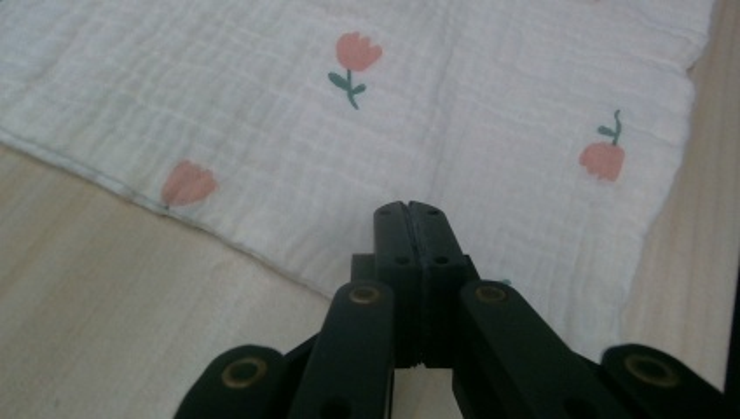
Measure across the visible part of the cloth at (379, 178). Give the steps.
Physical size: about 19.9 cm
Edge pixels: (89, 178), (672, 178)
Size in pixels = 672 - 89 = 583 px
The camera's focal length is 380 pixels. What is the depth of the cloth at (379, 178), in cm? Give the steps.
Distance from the camera = focal length * physical size / size in pixels = 380 * 19.9 / 583 = 13.0 cm
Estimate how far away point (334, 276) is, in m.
0.113
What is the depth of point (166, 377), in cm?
10.0
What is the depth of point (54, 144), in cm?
11.7
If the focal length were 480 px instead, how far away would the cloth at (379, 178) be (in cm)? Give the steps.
Distance from the camera = focal length * physical size / size in pixels = 480 * 19.9 / 583 = 16.4 cm
